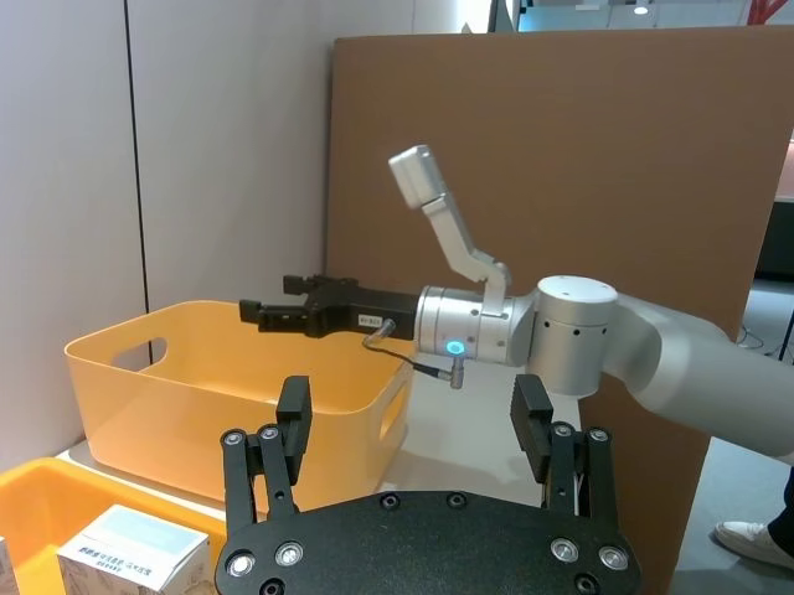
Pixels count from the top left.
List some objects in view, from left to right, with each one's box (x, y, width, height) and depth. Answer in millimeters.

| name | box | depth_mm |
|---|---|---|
| yellow plastic bin | [0, 459, 226, 136] | 350 |
| white cardboard box | [58, 506, 158, 89] | 236 |
| yellow plastic bin | [66, 301, 346, 208] | 403 |
| brown cardboard panel | [328, 27, 466, 567] | 738 |
| white shoe | [715, 522, 79, 48] | 1365 |

